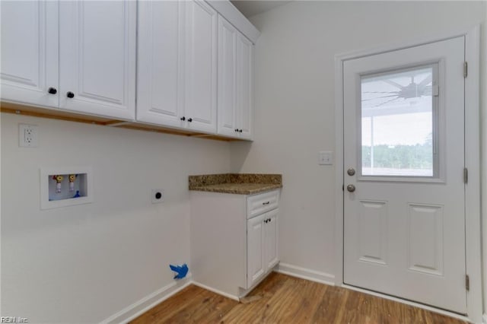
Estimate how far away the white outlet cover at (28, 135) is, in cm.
120.2
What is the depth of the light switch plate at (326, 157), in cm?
217.6
